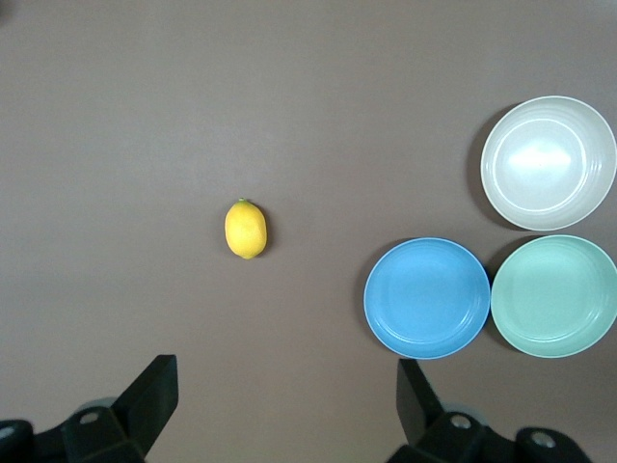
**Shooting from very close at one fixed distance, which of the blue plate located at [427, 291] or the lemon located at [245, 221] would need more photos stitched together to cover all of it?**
The blue plate.

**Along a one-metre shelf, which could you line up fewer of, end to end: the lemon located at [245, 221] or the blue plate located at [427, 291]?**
The blue plate.

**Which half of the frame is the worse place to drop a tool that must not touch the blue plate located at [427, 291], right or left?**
Right.

